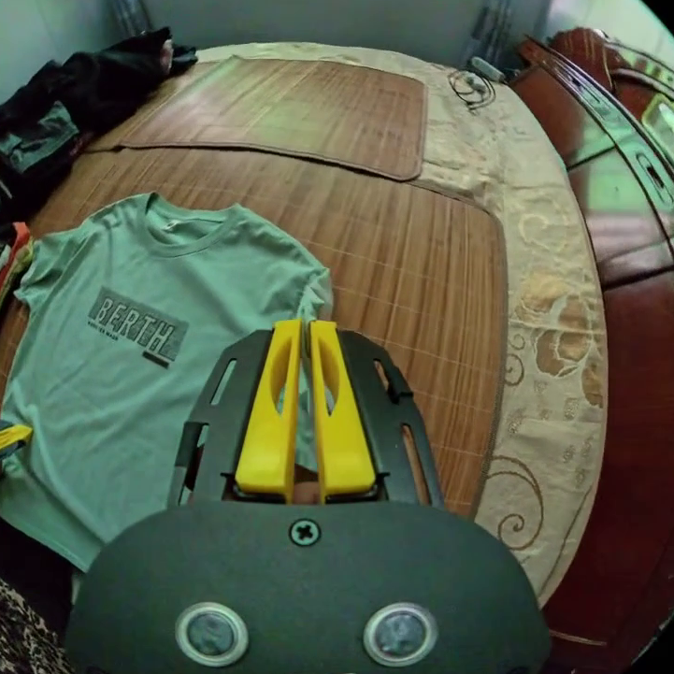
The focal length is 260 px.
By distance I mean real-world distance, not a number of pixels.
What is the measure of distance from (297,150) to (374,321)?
0.39m

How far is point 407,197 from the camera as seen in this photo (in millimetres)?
435

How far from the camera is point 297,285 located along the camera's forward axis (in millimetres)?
354

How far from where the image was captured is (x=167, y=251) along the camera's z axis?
35.5 cm

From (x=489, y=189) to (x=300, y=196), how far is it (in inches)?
15.62

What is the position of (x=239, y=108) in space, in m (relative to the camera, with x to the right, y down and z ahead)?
(-0.238, -0.595, 0.491)

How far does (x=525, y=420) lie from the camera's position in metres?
0.32

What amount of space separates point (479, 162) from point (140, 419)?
819mm

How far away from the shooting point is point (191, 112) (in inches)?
19.04

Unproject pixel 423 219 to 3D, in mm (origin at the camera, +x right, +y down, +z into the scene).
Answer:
(155, -206, 423)

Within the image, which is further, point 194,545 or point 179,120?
point 179,120

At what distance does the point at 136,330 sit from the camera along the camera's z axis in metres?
0.32

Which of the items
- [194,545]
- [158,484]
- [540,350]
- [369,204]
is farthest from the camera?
[369,204]

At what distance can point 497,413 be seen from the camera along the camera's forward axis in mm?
331

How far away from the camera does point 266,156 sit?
438mm

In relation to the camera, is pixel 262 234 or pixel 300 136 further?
pixel 300 136

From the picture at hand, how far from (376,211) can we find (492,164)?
0.36m

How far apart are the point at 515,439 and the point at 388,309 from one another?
0.27 metres

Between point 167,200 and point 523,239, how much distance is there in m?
0.69

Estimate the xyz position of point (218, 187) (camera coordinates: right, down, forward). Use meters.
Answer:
(-0.217, -0.281, 0.408)

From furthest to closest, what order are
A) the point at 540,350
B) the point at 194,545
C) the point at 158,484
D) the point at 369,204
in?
the point at 369,204
the point at 540,350
the point at 158,484
the point at 194,545

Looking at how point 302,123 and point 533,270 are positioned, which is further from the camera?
point 302,123

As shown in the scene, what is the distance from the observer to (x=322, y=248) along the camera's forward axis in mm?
389
